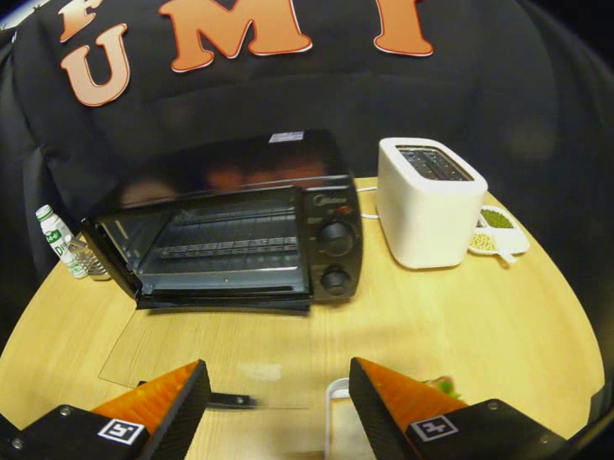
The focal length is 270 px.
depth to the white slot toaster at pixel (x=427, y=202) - 31.3 centimetres.
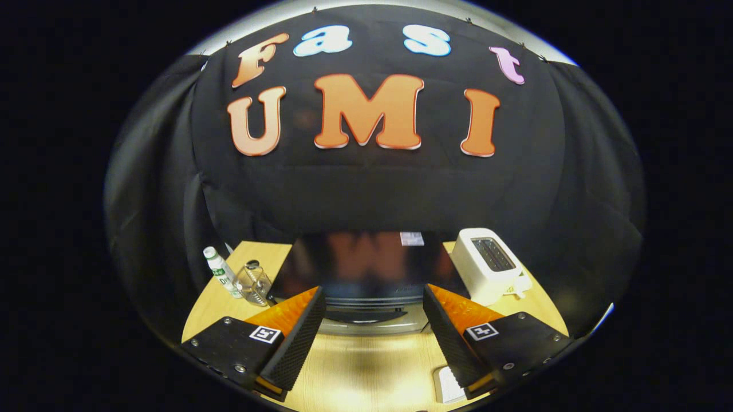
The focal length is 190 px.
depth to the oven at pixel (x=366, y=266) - 29.7 centimetres.
